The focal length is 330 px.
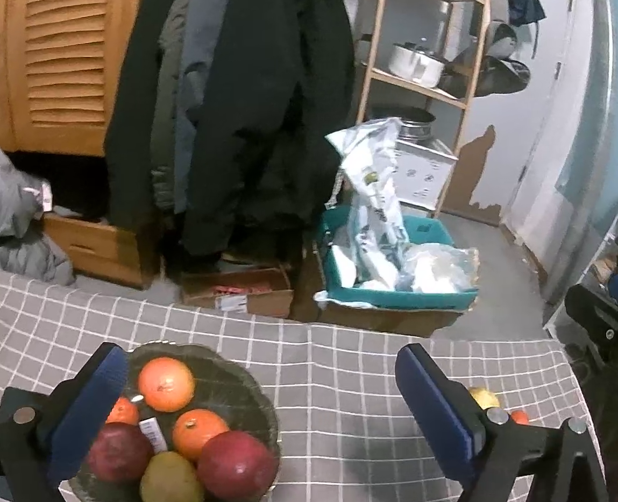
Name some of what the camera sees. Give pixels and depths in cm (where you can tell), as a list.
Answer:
- wooden shelf (419, 88): 73.0 cm
- dark glass bowl (262, 407)
- grey checked tablecloth (343, 479): 30.9 cm
- cardboard box (241, 296): 77.7 cm
- yellow-green pear (172, 487): 22.3 cm
- small orange fruit (519, 417)

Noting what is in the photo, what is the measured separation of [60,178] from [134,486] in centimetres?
93.4

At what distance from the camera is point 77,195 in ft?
2.69

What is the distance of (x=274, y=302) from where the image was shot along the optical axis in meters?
0.82

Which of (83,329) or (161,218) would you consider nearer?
(83,329)

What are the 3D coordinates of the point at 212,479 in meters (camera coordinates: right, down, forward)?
(-0.078, 0.206, 0.234)

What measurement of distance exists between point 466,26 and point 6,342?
142.1cm

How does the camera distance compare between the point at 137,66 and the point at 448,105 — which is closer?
the point at 137,66

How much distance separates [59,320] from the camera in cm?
36.7

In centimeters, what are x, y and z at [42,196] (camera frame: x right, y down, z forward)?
(-75.1, -16.1, 70.5)

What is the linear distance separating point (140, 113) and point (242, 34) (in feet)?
0.78

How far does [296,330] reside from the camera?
17.94 inches

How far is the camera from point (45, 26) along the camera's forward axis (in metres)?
0.42

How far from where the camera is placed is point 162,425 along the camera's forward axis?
323mm

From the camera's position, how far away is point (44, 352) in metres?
0.33

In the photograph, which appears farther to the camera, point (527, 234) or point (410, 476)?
point (527, 234)

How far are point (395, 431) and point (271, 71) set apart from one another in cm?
57.9

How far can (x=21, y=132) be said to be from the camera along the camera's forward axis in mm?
561
